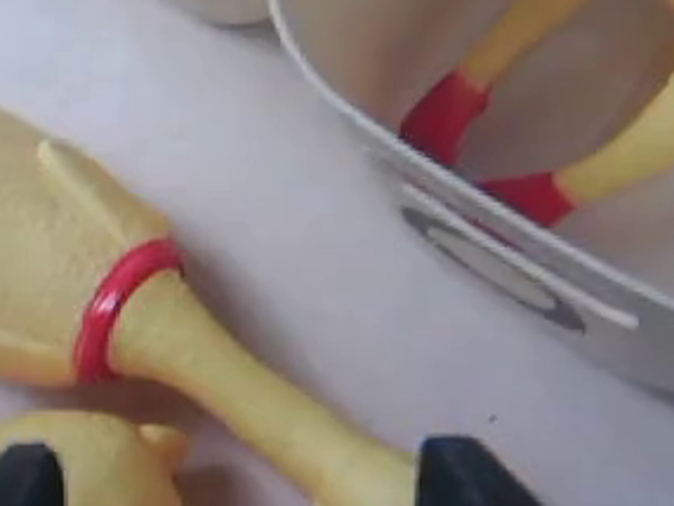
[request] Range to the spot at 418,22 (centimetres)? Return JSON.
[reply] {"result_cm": 39.1}
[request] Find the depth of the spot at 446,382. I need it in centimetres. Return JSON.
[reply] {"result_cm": 39.3}
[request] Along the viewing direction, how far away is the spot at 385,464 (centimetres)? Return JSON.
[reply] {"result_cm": 34.2}
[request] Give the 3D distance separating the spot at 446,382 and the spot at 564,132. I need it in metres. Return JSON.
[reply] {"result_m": 0.094}
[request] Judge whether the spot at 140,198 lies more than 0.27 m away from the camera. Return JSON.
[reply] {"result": true}
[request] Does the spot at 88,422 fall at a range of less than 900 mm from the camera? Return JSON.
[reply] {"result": true}
